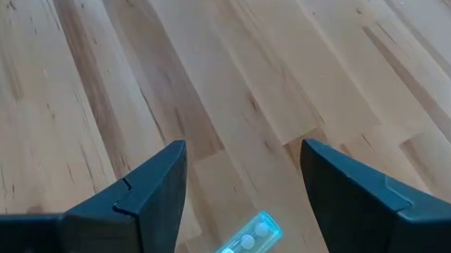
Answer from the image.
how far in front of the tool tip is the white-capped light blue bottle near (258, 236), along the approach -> 2.9 inches.
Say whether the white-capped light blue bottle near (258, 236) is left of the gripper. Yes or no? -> No.
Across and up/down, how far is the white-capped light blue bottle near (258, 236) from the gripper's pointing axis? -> 0.7 inches to the right, then 4.5 inches down.
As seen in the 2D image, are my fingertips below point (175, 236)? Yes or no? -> No.
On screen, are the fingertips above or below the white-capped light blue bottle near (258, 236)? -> Above.
